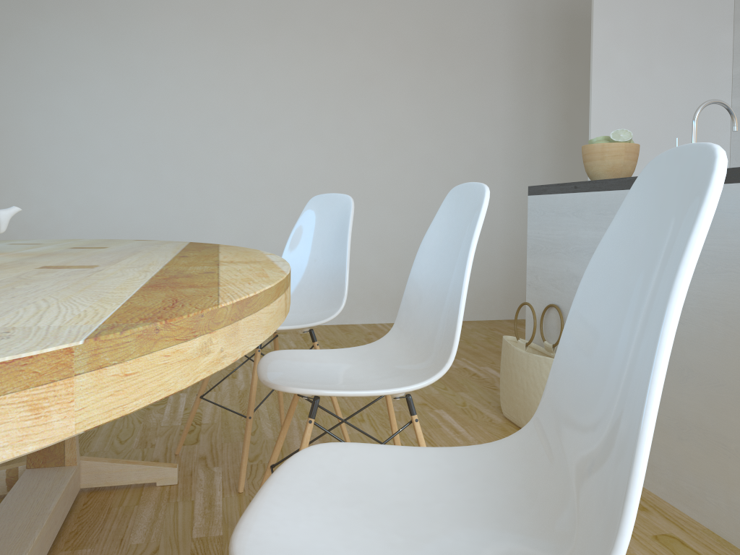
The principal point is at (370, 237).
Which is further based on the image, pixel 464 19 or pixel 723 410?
pixel 464 19

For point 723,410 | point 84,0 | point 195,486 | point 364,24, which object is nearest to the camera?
point 723,410

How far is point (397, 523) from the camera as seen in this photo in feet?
2.54

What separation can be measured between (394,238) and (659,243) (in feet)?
13.6

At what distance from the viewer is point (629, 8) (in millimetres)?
3746

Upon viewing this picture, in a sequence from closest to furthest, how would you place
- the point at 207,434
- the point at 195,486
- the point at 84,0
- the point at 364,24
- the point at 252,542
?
the point at 252,542
the point at 195,486
the point at 207,434
the point at 84,0
the point at 364,24

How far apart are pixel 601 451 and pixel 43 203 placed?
14.4 feet

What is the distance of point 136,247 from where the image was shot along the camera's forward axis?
1.74 metres

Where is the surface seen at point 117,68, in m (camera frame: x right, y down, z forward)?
(-1.73, -1.16, 4.38)

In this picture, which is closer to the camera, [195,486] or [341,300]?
[195,486]

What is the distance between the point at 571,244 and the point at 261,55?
3028 mm

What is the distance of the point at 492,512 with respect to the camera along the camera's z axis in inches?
31.5

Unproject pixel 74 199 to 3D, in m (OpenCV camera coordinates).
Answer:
(-2.01, -0.25, 4.35)

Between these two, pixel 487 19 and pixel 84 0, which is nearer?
pixel 84 0

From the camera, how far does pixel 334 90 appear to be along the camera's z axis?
15.5 ft

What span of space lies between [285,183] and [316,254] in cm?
241

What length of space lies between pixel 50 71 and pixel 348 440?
3459mm

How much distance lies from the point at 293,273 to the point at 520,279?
10.2 feet

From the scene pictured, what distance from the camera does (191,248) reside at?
1697 mm

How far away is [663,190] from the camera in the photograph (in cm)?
74

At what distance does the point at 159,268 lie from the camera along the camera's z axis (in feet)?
3.55

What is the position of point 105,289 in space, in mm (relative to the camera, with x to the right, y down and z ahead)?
(-321, 64, 777)

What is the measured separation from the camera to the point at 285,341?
4.14 m
